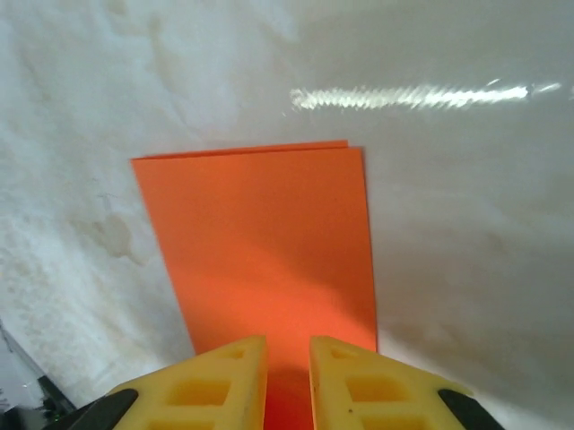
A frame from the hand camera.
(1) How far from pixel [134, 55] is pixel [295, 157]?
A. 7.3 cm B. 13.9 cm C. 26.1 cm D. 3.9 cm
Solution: A
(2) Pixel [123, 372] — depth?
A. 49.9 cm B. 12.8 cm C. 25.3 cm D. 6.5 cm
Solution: C
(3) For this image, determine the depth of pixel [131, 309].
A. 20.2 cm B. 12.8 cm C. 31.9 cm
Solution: A
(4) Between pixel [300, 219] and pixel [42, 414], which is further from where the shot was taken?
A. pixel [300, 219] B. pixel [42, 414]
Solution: B
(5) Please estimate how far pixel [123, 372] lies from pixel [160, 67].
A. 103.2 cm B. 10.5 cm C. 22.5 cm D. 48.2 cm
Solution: C
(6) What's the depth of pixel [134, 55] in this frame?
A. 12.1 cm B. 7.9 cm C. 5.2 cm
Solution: A
